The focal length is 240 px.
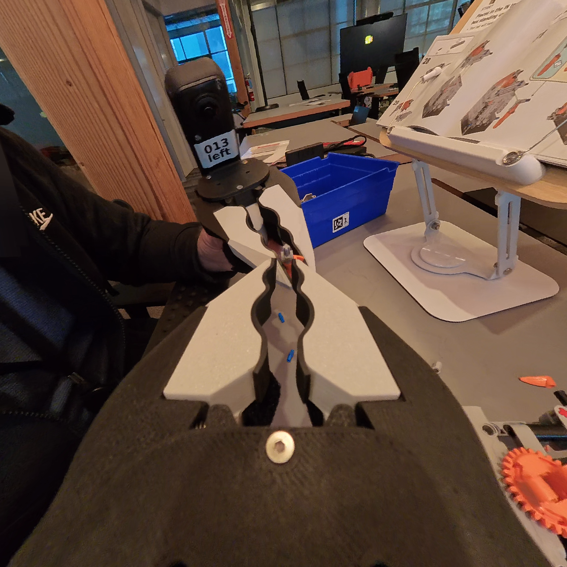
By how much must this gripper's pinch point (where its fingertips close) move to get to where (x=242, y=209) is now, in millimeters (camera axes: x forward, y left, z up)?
(53, 36, 49)

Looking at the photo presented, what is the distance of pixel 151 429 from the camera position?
2.19 inches

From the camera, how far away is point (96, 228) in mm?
355

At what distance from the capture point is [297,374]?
0.252ft

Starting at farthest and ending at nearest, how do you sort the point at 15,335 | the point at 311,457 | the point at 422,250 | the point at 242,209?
the point at 422,250 → the point at 15,335 → the point at 242,209 → the point at 311,457

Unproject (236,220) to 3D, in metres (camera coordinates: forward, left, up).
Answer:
(0.200, 0.039, 0.053)

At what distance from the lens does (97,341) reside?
1.008 feet

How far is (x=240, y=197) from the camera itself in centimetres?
22.3

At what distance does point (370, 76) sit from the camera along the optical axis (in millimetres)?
4784

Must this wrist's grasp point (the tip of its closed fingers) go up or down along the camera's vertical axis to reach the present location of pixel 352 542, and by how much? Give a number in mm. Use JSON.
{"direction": "down", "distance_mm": 56}

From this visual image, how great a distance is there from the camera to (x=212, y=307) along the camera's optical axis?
93 millimetres

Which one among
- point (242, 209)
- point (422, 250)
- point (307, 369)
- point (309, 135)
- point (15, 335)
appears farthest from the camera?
point (309, 135)

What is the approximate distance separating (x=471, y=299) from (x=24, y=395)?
1.623 feet

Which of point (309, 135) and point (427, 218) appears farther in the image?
point (309, 135)

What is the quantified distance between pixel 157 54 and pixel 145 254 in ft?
18.10

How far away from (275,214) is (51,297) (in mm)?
269

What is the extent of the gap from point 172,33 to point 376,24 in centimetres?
404.8

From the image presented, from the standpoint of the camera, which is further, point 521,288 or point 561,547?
point 521,288

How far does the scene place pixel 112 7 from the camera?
115.91 inches

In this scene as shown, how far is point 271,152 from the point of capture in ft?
3.53

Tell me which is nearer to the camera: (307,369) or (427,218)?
(307,369)

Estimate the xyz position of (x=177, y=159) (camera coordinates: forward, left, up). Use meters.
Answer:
(4.069, 1.811, 2.114)

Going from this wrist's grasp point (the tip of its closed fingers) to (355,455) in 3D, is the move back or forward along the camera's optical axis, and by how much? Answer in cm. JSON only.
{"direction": "back", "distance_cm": 10.4}

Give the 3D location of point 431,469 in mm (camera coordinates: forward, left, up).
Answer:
(47, -29, -36)

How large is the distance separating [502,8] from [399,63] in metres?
2.60

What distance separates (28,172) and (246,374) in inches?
15.55

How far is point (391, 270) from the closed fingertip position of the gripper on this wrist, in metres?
0.28
